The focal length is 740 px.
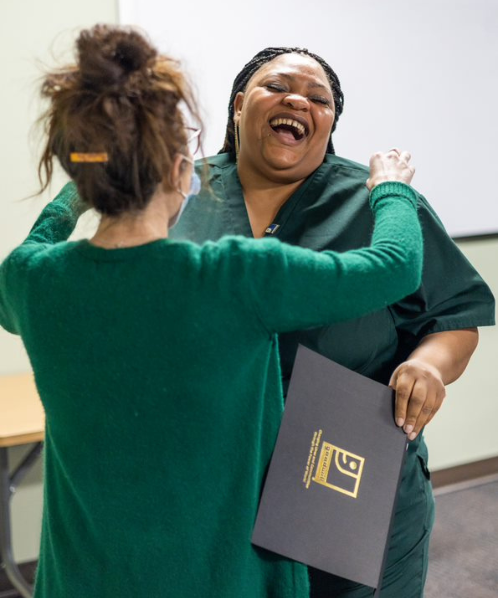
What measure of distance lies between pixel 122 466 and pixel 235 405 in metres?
0.14

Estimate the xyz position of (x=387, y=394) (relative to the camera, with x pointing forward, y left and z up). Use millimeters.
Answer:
(1006, -189, -131)

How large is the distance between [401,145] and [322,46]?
1.59ft

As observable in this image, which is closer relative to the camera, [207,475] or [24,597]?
[207,475]

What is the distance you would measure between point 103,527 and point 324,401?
31 cm

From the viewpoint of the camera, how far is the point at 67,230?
1.03 meters

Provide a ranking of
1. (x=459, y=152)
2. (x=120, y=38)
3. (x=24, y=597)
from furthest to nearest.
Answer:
(x=459, y=152) → (x=24, y=597) → (x=120, y=38)

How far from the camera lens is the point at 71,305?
78 centimetres

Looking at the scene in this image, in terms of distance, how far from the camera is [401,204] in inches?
35.9

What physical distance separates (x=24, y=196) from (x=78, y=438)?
63.3 inches

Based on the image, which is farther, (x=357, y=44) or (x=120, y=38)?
(x=357, y=44)

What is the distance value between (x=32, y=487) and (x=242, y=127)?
1707mm

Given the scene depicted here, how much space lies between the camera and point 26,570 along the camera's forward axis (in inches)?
97.7

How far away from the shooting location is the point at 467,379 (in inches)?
123

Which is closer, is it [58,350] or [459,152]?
[58,350]

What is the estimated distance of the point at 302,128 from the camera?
3.88 feet

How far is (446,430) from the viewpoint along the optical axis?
311 cm

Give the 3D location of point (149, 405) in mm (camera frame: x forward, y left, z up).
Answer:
(777, 105, -112)

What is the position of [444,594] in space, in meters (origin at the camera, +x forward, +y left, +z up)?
(2.41, -0.64, -0.97)

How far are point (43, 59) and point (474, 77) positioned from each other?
162cm

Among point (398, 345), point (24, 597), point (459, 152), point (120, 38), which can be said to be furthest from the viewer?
point (459, 152)

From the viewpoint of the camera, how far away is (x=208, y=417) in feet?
2.56

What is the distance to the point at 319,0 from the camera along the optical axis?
8.02ft
